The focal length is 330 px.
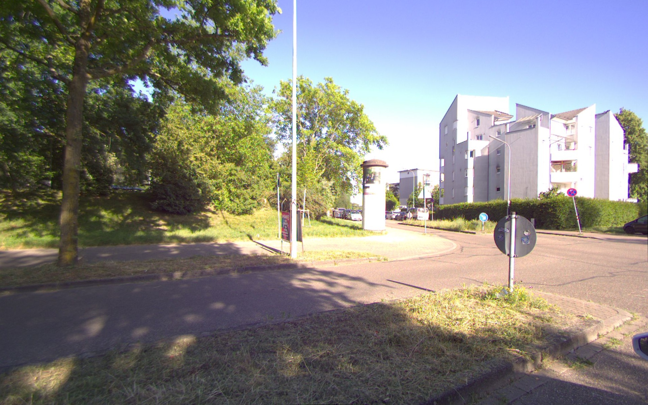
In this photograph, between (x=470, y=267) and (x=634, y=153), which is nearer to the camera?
(x=470, y=267)

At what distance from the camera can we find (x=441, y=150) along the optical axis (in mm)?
59626

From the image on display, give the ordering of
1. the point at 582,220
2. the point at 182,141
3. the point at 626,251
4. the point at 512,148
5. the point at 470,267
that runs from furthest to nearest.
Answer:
the point at 512,148, the point at 582,220, the point at 182,141, the point at 626,251, the point at 470,267

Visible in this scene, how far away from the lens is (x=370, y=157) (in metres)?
19.3

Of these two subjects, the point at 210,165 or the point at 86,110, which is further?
the point at 210,165

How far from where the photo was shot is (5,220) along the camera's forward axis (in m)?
13.9

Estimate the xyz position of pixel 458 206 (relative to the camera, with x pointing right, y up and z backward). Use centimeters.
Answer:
(1732, -24, -4348)

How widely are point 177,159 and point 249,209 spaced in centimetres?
549

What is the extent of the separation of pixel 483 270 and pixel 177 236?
10998 mm

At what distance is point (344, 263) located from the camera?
9.53 metres

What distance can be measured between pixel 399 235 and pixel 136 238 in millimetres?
12193

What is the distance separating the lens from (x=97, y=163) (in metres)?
18.4

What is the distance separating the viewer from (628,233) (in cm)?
2134

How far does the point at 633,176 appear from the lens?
6316 cm

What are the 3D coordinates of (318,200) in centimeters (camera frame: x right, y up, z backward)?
(-60, 33, -2527)

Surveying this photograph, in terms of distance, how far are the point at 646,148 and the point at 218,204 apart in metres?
79.7

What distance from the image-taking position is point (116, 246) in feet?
36.2

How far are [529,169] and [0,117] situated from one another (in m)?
49.5

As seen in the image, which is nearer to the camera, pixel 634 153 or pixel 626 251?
pixel 626 251

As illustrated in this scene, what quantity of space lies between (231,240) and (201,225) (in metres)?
5.02

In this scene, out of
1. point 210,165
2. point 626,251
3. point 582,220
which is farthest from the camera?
point 582,220

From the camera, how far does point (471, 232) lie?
21.3 m

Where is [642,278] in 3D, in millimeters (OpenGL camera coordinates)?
(6983, -1565, -7353)
